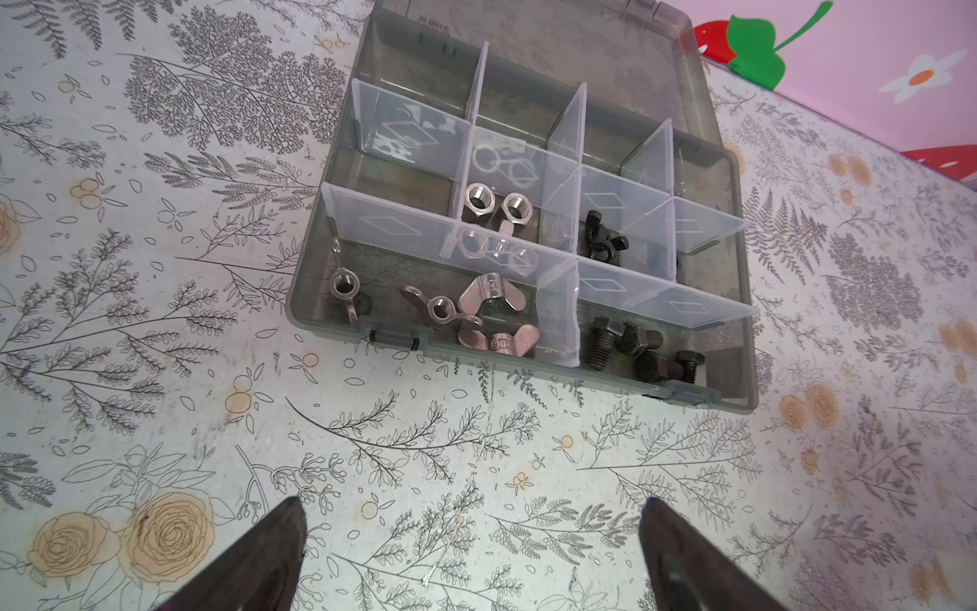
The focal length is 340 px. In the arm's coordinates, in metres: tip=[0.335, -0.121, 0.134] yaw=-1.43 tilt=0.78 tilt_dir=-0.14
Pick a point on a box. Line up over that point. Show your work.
Box: at (742, 370)
Where the gripper would land: (416, 467)
Gap right in the image ≈ 0.220 m
Gap up in the image ≈ 0.056 m
Image right, in the arm's axes = (cos(yaw), sin(yaw)) = (cos(-1.43), sin(-1.43)) = (0.140, -0.990)
Image up, in the arm's axes = (-sin(yaw), cos(yaw)) = (0.990, 0.140)
Move = gap right · image right + gap up · image up = 0.220 · (0.140, -0.990) + 0.056 · (0.990, 0.140) = (0.086, -0.210) m
Goal = tip + move = (0.335, -0.121) + (0.086, -0.210) = (0.421, -0.331) m
Distance to move = √(0.086² + (-0.210)²) = 0.227 m
Lined up before the move (within 0.02 m)? 0.227 ≥ 0.02, so no
